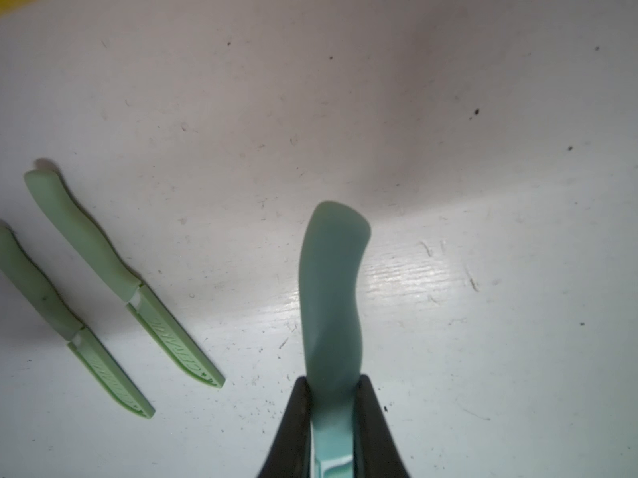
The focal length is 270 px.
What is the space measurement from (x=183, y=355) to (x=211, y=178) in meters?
0.122

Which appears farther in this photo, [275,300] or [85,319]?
[85,319]

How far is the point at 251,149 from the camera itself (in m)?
0.139

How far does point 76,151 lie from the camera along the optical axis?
0.518 ft

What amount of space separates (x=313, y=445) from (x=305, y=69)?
0.132 meters

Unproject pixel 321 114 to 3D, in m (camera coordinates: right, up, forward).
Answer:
(0.002, 0.055, 0.127)

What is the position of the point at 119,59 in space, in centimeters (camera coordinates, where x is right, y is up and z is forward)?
(-9.8, 8.3, 13.5)

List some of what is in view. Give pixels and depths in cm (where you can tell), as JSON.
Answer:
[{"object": "tabletop", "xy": [483, 207], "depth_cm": 12.9}, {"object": "teal knife", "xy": [331, 290]}]

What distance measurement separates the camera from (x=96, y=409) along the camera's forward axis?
24.2cm

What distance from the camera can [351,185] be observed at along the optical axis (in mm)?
136

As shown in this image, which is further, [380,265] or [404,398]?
[404,398]

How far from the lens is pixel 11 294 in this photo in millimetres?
212

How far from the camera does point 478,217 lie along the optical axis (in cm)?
13.1

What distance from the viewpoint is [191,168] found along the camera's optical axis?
14.8 centimetres

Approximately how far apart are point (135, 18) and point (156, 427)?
275mm

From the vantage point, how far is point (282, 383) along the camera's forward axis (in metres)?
0.193

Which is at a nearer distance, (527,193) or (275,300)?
(527,193)

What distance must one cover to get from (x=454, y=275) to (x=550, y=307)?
0.174 ft
